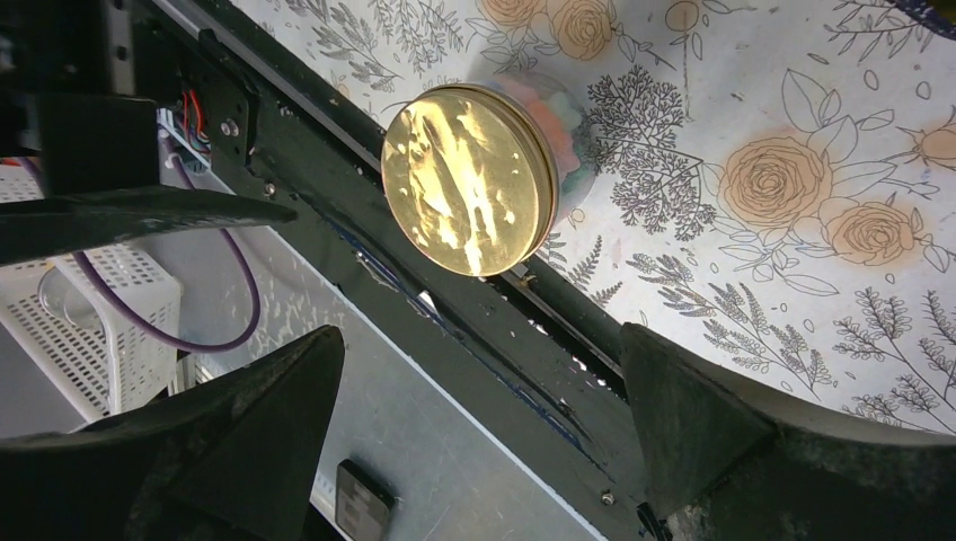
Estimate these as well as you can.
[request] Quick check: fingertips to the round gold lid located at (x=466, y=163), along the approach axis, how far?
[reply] 8.2 centimeters
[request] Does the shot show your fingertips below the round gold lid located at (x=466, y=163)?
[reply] yes
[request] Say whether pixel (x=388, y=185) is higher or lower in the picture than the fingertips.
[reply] higher
